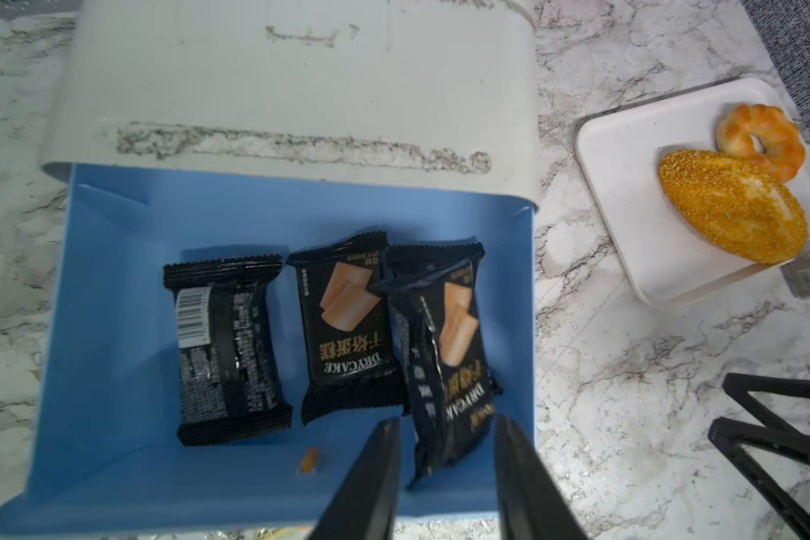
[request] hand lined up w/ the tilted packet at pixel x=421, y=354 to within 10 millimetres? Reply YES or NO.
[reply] NO
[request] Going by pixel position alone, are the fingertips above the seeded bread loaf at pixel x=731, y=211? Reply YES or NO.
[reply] NO
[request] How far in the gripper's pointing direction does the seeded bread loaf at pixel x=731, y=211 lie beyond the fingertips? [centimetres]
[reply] 26.5 centimetres
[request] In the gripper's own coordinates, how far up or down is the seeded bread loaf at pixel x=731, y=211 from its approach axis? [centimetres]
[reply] 4.3 centimetres down
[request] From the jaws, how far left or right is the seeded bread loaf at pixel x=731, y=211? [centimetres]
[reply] 29.8 centimetres right
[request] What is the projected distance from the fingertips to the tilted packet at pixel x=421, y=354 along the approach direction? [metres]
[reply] 0.048 metres
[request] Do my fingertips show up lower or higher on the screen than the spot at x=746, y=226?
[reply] lower
